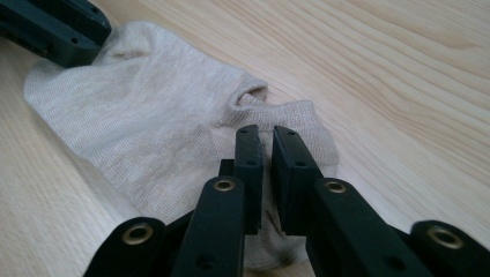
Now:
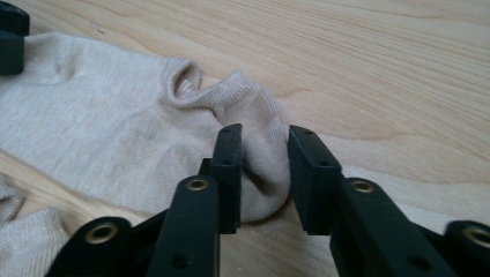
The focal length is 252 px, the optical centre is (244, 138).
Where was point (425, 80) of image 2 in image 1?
out of view
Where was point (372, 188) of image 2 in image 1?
on the gripper
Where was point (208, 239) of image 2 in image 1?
on the gripper
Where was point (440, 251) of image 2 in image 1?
on the gripper
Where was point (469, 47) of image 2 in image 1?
out of view
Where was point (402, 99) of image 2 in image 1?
out of view
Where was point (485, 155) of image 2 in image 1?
out of view
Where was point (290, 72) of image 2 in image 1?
[459, 30]
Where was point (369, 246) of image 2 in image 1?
on the gripper
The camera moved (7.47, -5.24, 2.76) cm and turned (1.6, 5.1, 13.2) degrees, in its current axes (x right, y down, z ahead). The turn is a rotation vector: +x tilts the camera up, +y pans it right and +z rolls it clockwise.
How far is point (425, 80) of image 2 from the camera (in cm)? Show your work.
In image 1: out of view, so can't triangulate
Estimated depth ≈ 13.2 cm
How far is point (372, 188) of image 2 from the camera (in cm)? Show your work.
In image 1: it moves with the camera, so can't triangulate
Estimated depth ≈ 6.8 cm
